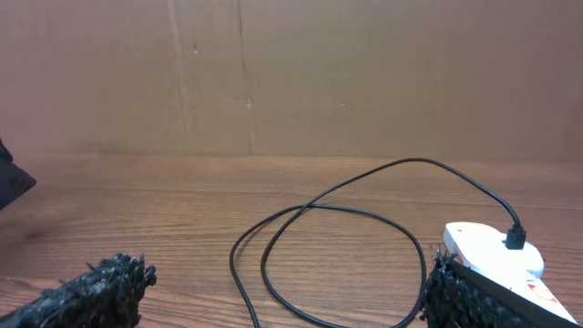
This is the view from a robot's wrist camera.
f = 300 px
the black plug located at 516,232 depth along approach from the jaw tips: 15.2 centimeters
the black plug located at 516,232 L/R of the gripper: Right
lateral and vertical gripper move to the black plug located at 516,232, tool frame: 21.3 centimeters right, then 10.2 centimeters down
